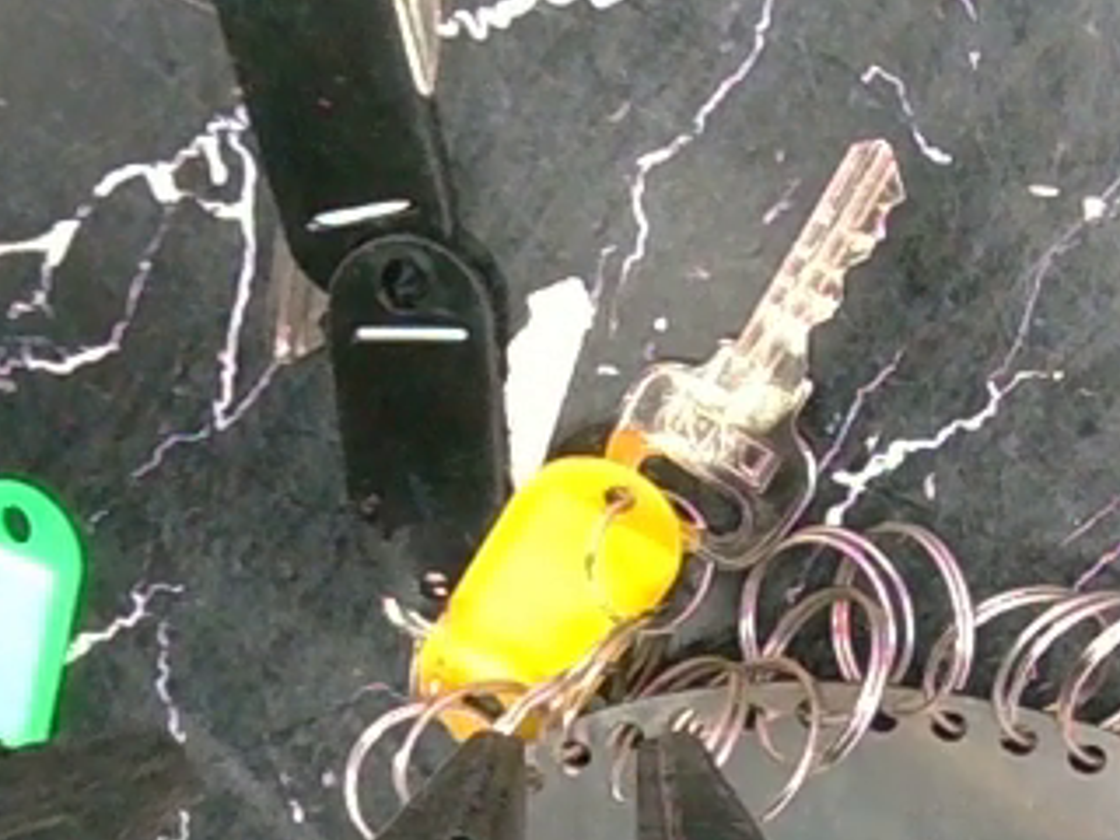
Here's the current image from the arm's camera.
[request] How far from the camera would you say the yellow key near x=579, y=554 is in mm? Leave out the unit.
[reply] 186
[request] Jaw opening for the yellow key near x=579, y=554 in mm? Leave out the unit.
[reply] 19
[request] How long do you think the yellow key near x=579, y=554 is in mm? Leave out the unit.
[reply] 32
[request] camera to the small green tag near x=1, y=603 distance pls
Report lengths in mm. Leave out the unit.
[reply] 223
